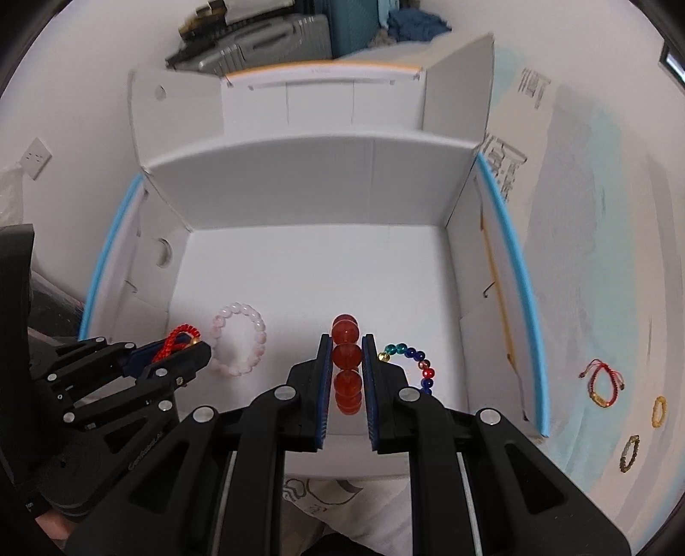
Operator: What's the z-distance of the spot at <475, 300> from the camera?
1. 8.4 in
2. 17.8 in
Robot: 1
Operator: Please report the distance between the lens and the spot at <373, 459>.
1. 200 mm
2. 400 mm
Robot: 1
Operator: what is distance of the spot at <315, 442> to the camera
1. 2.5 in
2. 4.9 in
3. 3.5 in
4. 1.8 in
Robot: 1
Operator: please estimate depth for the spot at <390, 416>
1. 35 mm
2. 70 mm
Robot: 2
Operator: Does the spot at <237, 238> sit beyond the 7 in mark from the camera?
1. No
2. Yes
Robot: 2
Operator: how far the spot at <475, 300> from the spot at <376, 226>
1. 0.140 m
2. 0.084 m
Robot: 1
